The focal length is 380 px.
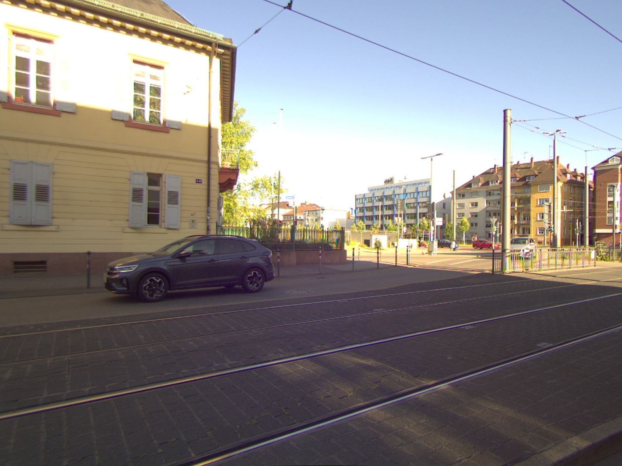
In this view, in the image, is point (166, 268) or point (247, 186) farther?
point (247, 186)

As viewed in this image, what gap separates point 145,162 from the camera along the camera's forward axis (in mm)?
14747

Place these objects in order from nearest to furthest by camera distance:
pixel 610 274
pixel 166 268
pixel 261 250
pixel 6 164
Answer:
pixel 166 268
pixel 261 250
pixel 6 164
pixel 610 274

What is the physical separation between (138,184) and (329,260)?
9566 millimetres

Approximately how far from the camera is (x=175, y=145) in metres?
15.3

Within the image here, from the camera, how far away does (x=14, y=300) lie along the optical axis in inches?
337

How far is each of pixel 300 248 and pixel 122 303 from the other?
36.4ft

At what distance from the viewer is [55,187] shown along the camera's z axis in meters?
13.4

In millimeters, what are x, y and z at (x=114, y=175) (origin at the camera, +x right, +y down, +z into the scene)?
(-7163, -2012, 14263)

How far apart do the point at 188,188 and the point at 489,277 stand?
11.7m

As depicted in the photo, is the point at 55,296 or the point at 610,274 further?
the point at 610,274

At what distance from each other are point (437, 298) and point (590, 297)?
3.75 meters

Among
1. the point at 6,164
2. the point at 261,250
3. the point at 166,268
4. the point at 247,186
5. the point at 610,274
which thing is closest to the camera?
the point at 166,268

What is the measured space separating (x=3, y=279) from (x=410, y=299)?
1167cm

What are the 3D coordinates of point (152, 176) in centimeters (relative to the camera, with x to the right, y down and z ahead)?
(-691, -238, 1691)

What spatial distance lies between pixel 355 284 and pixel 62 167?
1075cm

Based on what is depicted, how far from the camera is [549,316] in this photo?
6.67 meters

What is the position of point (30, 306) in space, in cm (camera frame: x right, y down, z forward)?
(-567, 142, 791)

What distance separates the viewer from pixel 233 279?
995cm

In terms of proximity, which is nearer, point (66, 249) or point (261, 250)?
point (261, 250)

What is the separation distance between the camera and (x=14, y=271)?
12.9m

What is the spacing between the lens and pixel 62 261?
1348 cm

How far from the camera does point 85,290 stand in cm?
1022
